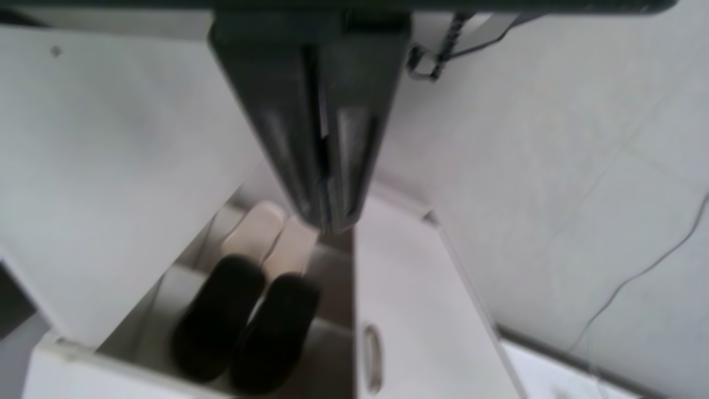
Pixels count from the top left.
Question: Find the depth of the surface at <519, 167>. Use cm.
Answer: approx. 96.6cm

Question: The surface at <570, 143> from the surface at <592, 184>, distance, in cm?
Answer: approx. 15.0cm

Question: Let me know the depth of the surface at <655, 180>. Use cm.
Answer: approx. 103.5cm

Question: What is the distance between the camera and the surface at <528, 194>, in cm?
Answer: approx. 99.6cm

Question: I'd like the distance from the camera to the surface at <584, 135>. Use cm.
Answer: approx. 96.2cm

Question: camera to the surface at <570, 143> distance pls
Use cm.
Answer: approx. 96.4cm

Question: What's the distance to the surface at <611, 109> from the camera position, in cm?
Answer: approx. 94.6cm

